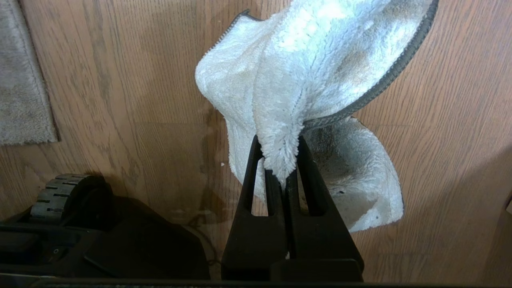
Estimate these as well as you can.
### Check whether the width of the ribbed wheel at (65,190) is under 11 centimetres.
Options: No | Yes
Yes

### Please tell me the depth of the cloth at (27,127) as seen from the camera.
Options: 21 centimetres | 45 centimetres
45 centimetres

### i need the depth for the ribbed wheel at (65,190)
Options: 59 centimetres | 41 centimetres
41 centimetres

